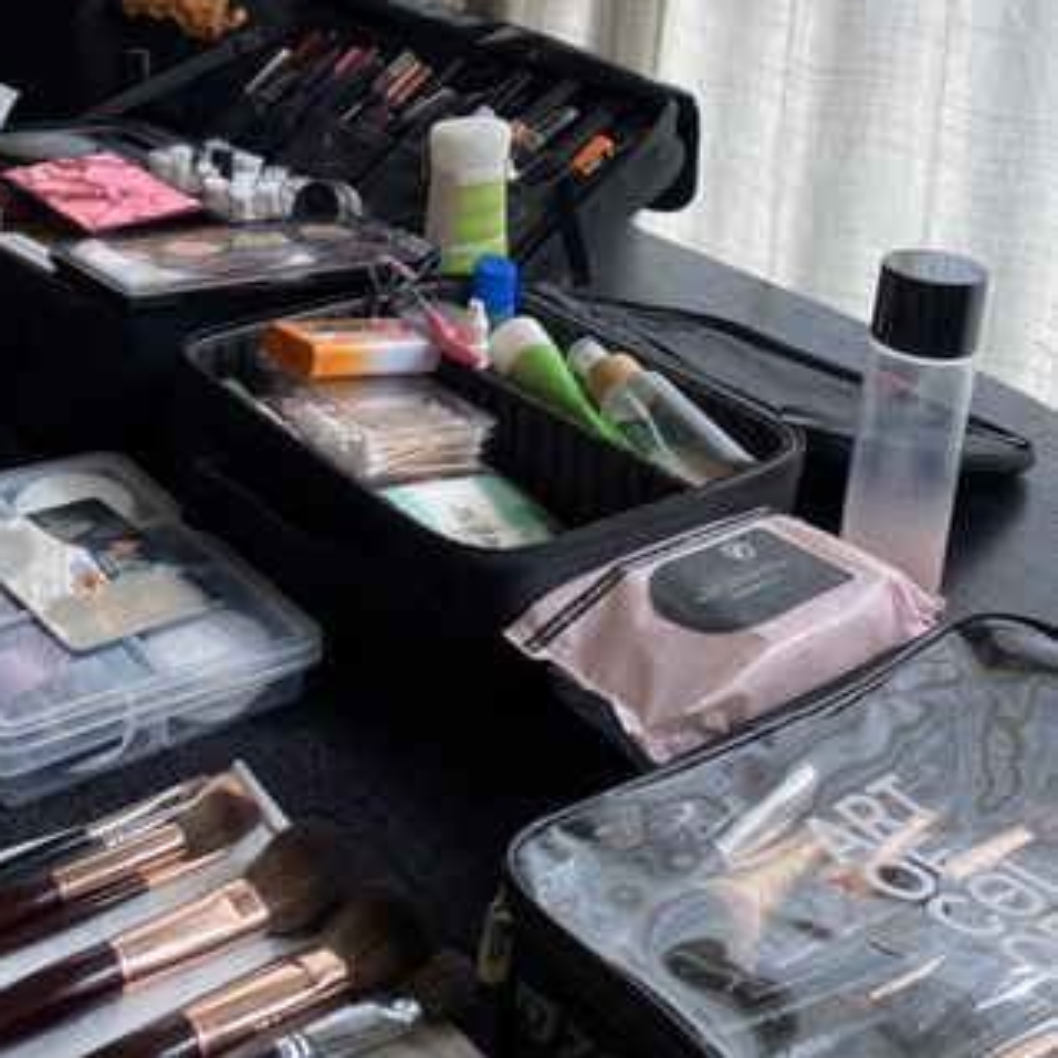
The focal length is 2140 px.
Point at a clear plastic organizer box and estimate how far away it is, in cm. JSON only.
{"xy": [38, 668], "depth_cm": 74.7}
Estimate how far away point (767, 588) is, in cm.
70.2
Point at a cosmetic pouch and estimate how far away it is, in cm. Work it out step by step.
Position in the image: (416, 565)
Edge pixels: (190, 505), (787, 505)
Span in the image = 787 − 190 = 597 px
Physical span ≈ 21.4 cm
Depth = focal length × physical span ÷ span in the image = 2140 × 21.4 ÷ 597 = 76.7 cm
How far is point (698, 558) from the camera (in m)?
0.716
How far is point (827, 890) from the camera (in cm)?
59.4
